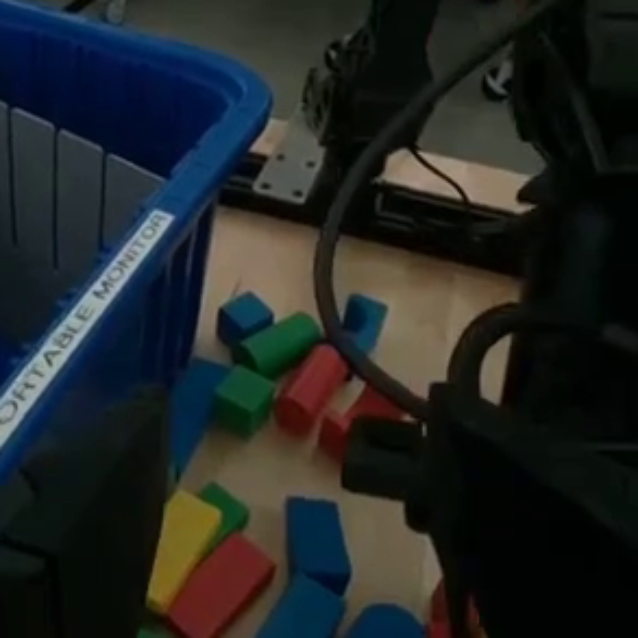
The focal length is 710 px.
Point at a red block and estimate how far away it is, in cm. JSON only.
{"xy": [314, 382], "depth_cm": 46.7}
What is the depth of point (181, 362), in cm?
47.1
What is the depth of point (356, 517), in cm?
42.4
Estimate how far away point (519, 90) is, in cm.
28.5
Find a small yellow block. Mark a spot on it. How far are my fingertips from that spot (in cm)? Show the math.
Where the fingertips would meet: at (305, 414), depth ≈ 11.0 cm
Small yellow block: at (188, 514), depth ≈ 38.2 cm
Ahead = object depth - fingertip depth = 38.2 - 11.0 = 27.2 cm
Right of the fingertips ≈ -3.8 cm
Down from the fingertips ≈ 10.2 cm
Distance = √(ahead² + right² + down²) = √(27.2² + (-3.8)² + 10.2²) = 29.3 cm
